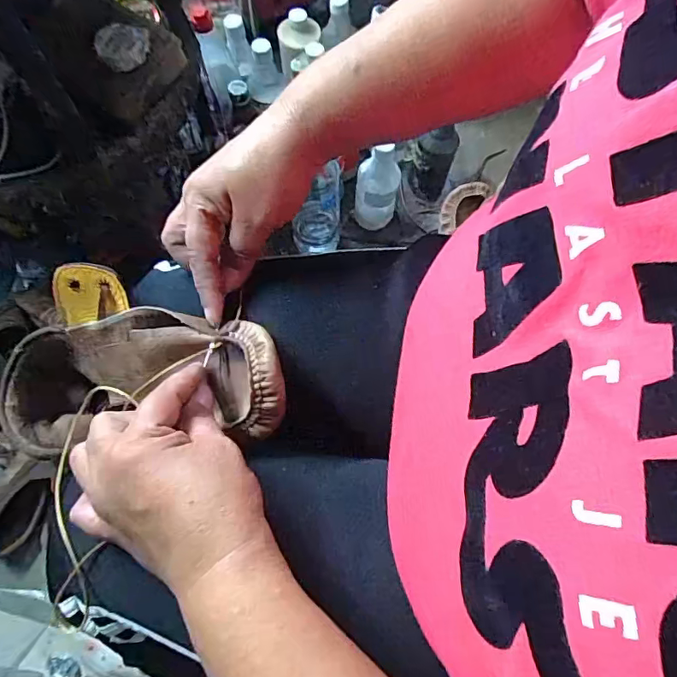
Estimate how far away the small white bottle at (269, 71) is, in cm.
79.2
